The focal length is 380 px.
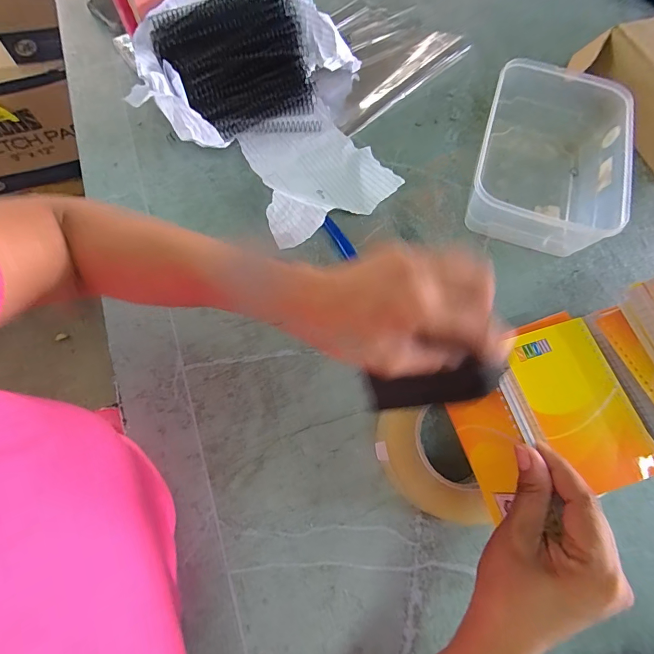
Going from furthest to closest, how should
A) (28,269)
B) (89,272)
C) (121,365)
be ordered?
(121,365) > (89,272) > (28,269)

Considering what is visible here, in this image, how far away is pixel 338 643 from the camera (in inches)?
11.91

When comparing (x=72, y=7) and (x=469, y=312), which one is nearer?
(x=469, y=312)

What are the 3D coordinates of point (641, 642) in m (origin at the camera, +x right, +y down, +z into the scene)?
(0.259, 0.260, 0.310)

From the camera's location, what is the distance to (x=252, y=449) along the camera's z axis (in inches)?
13.94

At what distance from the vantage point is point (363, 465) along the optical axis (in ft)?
1.15

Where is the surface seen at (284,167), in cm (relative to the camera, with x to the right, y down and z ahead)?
(-5.3, -20.2, 47.5)

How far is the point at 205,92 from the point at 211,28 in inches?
2.71

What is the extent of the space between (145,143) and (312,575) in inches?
20.63

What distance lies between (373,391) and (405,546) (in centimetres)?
14.4

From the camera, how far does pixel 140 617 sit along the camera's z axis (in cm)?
19.9

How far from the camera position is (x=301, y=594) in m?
0.32

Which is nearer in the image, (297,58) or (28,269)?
(28,269)

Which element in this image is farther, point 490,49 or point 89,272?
point 490,49

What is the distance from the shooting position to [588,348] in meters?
0.32

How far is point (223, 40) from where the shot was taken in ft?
1.44

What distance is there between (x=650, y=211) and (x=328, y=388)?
484 mm

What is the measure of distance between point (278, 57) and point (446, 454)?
0.51m

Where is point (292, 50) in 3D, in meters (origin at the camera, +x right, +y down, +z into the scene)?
(-0.044, -0.354, 0.481)

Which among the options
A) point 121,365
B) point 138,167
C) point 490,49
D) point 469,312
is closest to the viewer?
point 469,312

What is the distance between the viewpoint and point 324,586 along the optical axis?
12.50 inches

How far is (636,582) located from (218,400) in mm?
407

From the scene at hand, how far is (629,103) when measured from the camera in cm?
45.5
